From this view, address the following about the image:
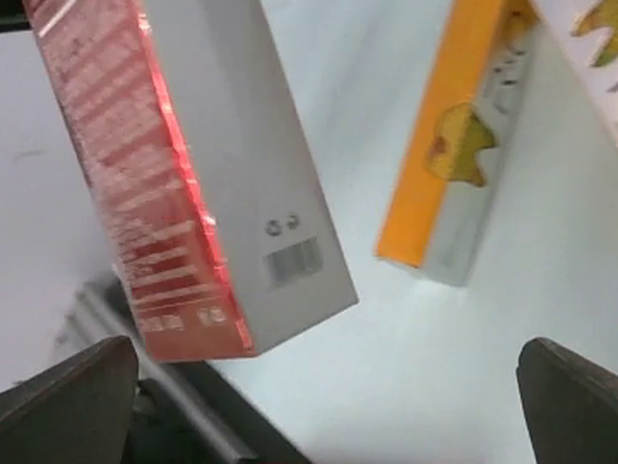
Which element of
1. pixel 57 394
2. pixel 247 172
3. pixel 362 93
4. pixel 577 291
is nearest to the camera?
pixel 57 394

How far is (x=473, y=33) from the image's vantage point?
410 millimetres

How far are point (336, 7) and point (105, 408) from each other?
52.5cm

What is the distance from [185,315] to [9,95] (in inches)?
23.50

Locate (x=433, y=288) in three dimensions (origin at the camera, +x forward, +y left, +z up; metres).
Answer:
(0.434, -0.082, -0.037)

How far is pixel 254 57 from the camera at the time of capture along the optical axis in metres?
0.177

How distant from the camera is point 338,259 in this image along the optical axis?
0.183 meters

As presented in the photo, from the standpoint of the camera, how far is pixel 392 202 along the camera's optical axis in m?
0.415

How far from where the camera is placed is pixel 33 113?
2.319ft

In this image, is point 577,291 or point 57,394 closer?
point 57,394

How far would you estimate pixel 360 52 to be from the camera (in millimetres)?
557

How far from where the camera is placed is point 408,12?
52.8cm

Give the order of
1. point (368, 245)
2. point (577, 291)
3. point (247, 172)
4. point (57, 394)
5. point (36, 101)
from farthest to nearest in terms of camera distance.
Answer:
point (36, 101) → point (368, 245) → point (577, 291) → point (247, 172) → point (57, 394)

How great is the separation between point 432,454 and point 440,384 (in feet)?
0.141

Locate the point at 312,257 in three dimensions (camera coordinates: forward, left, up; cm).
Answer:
(17.8, -0.1, -0.7)

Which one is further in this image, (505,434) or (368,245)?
(368,245)

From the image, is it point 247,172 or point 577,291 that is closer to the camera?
point 247,172

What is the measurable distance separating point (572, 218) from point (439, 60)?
0.129 m

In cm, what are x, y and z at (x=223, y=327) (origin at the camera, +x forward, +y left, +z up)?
(16.7, 2.1, -2.4)

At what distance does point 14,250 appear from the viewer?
74.1cm

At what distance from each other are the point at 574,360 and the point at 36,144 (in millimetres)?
695

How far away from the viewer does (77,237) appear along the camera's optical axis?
77.9 cm

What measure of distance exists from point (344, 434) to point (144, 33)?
0.352 metres
